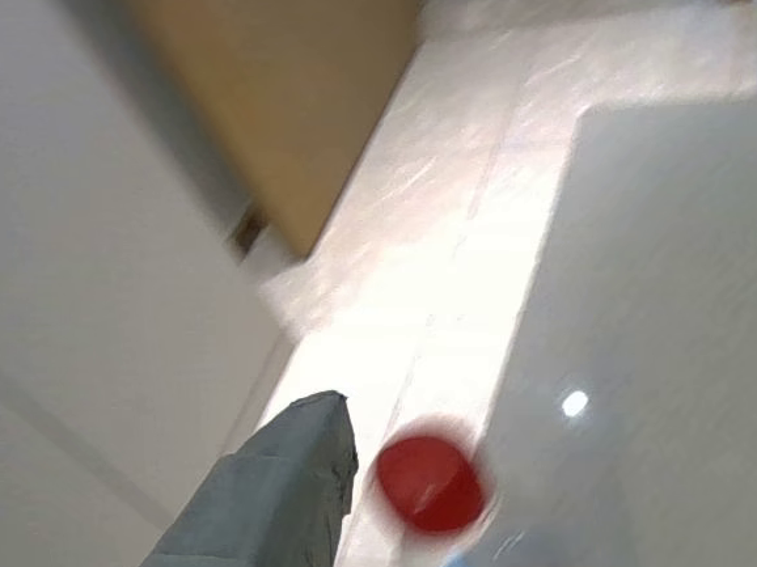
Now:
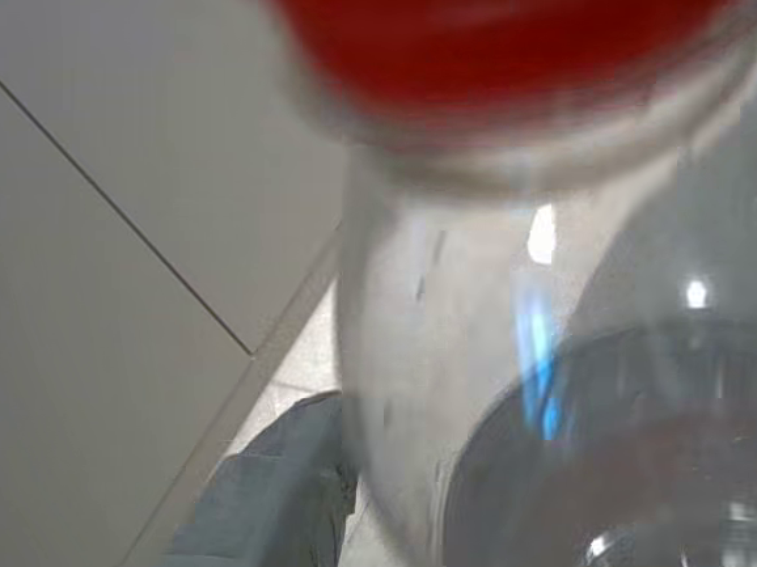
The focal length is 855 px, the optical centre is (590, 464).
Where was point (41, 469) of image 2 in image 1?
out of view
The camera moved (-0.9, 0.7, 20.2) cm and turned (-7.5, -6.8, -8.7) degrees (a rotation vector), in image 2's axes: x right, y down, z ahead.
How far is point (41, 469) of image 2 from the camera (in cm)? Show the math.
Match in image 1: out of view, so can't triangulate
Depth by eye: about 126.0 cm
